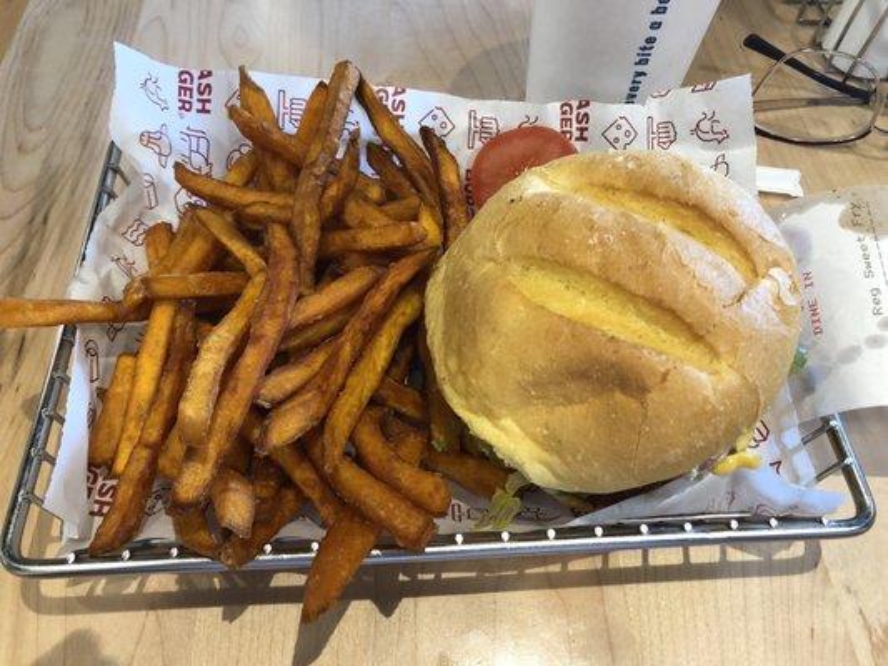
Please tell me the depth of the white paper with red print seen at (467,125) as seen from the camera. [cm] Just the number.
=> 42.6
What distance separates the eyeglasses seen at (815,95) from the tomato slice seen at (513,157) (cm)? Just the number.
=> 19.0
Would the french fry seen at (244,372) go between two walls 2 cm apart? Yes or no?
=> yes
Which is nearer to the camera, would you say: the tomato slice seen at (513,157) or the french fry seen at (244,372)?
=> french fry
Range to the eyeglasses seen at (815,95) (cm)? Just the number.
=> 51.7
